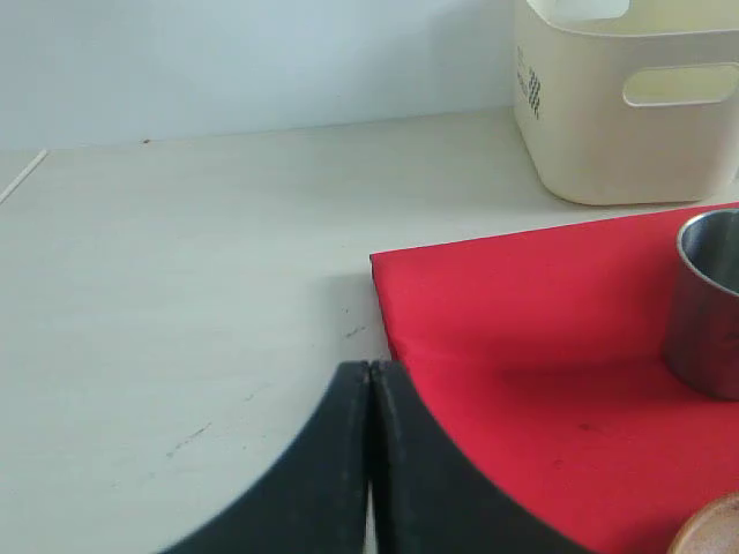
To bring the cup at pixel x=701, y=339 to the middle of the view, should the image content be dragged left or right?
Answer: left
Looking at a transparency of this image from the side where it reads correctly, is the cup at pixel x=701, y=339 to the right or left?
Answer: right
